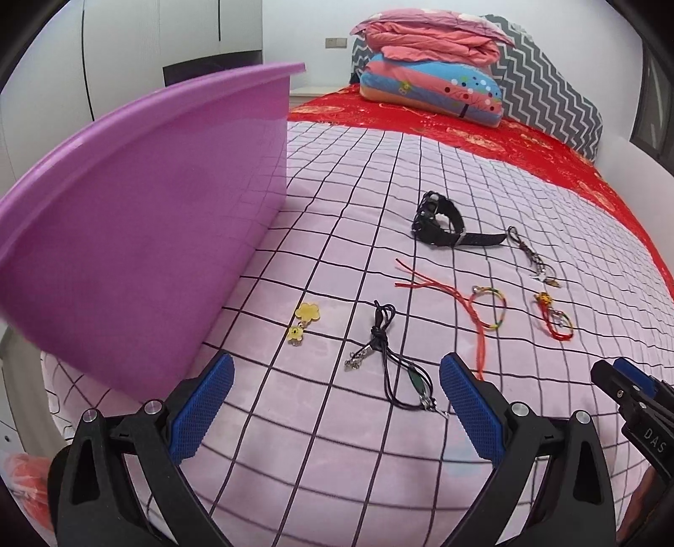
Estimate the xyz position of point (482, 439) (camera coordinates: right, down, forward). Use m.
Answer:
(0.048, 0.053, 0.064)

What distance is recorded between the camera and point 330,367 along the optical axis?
0.186 meters

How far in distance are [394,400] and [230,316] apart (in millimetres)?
152

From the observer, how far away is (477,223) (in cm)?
32.4

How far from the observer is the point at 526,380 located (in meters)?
0.175

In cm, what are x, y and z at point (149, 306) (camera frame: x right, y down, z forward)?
(-11.0, 1.5, 12.2)

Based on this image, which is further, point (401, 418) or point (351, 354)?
point (351, 354)

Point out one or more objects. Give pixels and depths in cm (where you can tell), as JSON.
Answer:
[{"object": "black cord necklace", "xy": [396, 361]}, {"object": "purple tub", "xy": [139, 219], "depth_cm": 9.8}, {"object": "yellow flower charm", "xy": [307, 311], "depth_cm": 21.9}, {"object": "black watch", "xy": [438, 224], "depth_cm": 26.9}]

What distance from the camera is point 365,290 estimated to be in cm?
23.6

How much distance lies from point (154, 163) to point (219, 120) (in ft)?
0.195

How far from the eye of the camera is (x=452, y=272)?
0.259m

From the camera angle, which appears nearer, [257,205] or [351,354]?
[351,354]

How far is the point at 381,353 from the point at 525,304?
183 mm

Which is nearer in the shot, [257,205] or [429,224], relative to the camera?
[257,205]

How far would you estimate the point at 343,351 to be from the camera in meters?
0.195

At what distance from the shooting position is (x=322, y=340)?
201 mm

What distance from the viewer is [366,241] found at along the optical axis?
281 mm

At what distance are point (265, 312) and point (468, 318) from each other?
186mm
